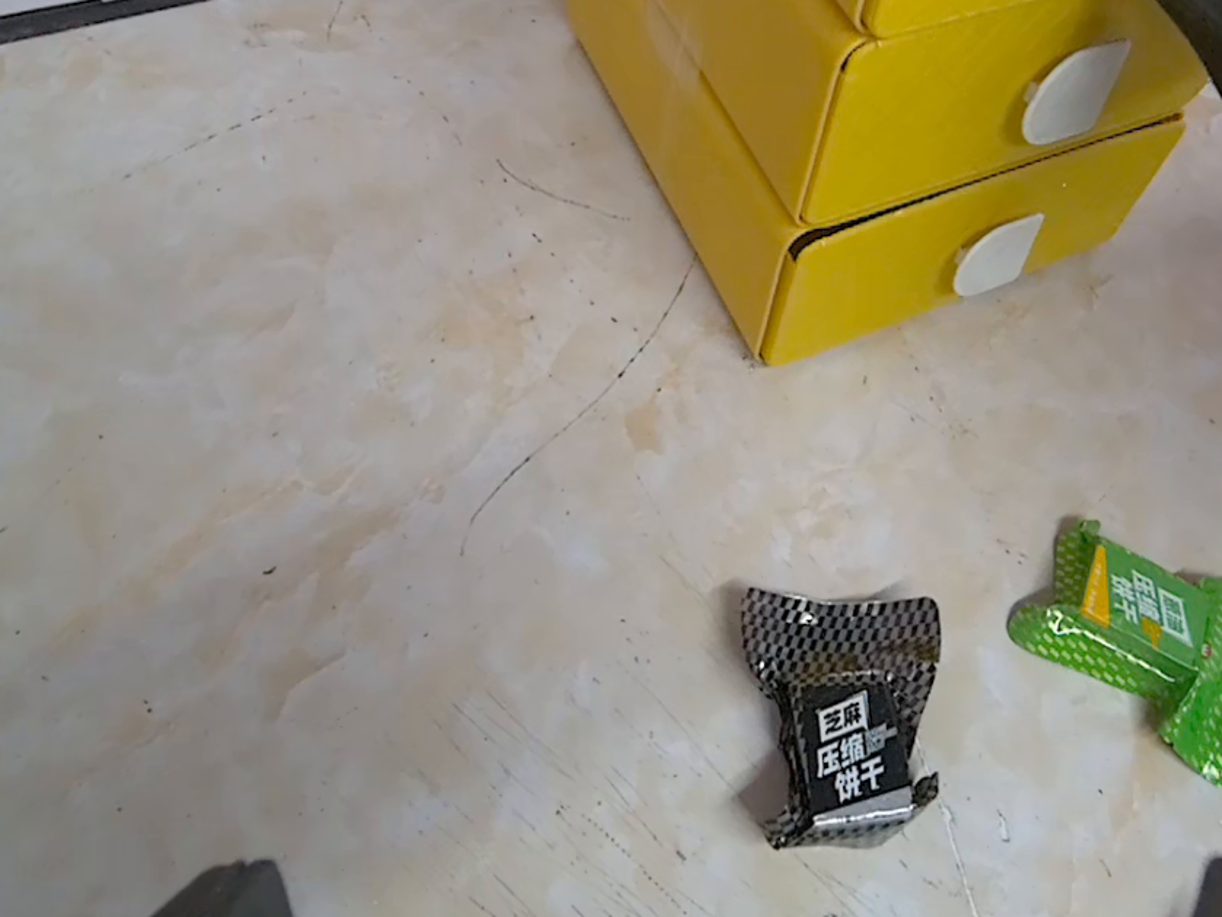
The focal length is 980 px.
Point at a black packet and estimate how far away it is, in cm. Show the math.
Location: (846, 662)
Opposite edges: (840, 602), (840, 841)
Size in pixels = 841 - 602 = 239 px
True size ~ 7.2 cm
Distance from the camera = focal length * true size / size in pixels = 980 * 7.2 / 239 = 29.5 cm
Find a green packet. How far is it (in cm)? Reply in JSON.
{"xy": [1167, 637], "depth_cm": 33.0}
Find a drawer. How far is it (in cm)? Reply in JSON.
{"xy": [817, 285], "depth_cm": 34.1}
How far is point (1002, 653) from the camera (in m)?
0.338
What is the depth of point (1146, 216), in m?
0.467
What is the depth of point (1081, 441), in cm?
39.0
